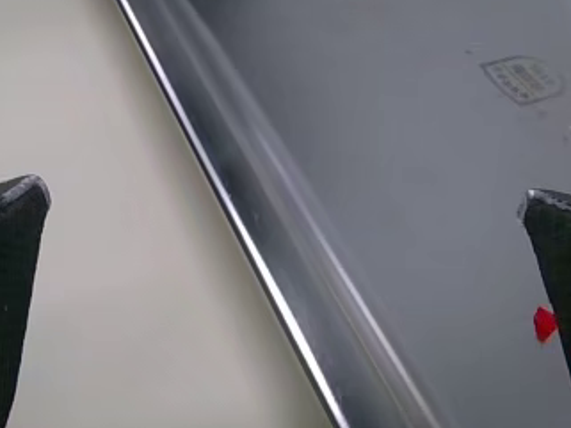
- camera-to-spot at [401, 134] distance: 193 mm
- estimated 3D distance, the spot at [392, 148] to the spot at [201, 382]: 84 mm
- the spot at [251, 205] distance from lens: 144 mm
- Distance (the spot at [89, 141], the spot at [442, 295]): 96 mm
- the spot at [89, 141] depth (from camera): 179 mm
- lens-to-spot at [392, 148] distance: 189 mm
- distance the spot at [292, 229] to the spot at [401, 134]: 64 mm
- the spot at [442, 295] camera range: 159 mm
